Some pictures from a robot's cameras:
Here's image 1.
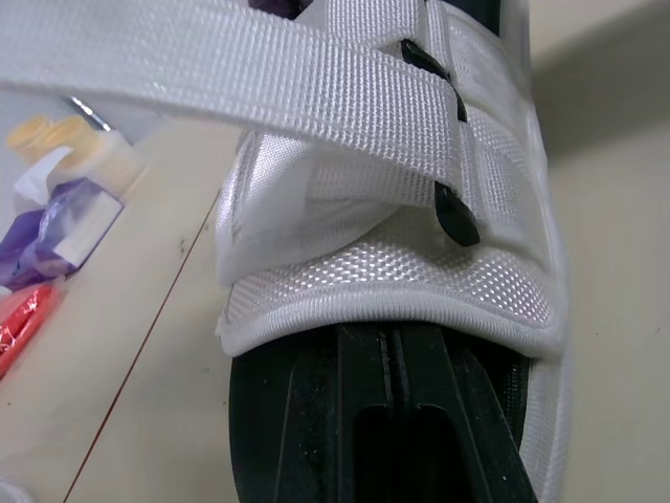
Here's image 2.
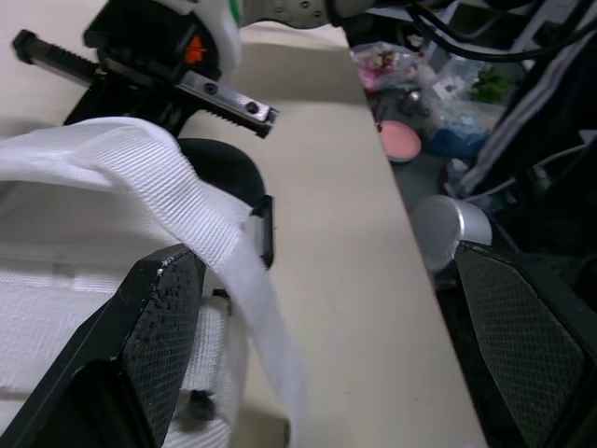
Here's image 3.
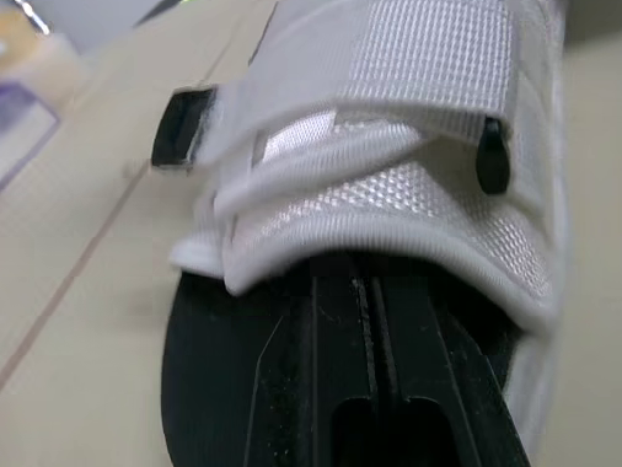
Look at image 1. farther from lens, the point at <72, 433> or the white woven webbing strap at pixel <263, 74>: point at <72, 433>
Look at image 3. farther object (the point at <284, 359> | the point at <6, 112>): point at <6, 112>
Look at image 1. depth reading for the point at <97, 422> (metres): 0.192
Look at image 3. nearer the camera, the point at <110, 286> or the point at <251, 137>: point at <251, 137>
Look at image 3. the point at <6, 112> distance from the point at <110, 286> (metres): 0.288
